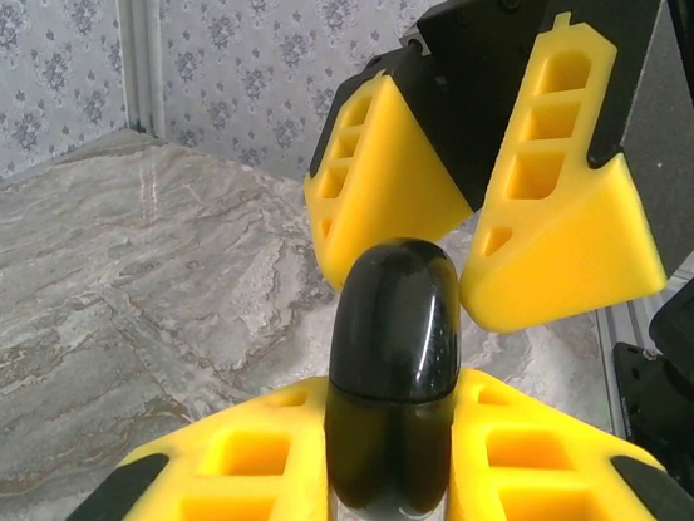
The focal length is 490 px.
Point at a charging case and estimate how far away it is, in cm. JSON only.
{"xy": [394, 357], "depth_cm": 6.8}
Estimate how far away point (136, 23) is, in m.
0.73
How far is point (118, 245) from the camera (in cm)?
52.1
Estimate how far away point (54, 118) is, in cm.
66.2
